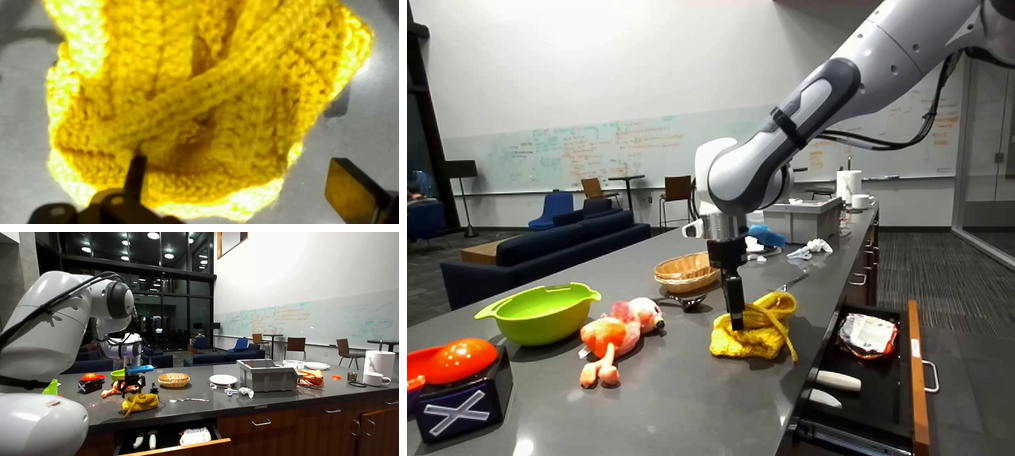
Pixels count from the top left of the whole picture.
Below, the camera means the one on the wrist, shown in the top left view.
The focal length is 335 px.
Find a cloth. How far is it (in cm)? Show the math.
Pixel: (167, 89)
Opposite edges: (46, 96), (337, 96)
Apparent span = 337 - 46 = 291 px
True span ~ 13.3 cm
Depth = focal length * true span / apparent span = 335 * 13.3 / 291 = 15.3 cm
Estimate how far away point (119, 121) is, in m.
0.144
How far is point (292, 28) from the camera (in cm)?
14.0
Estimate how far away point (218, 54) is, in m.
0.149
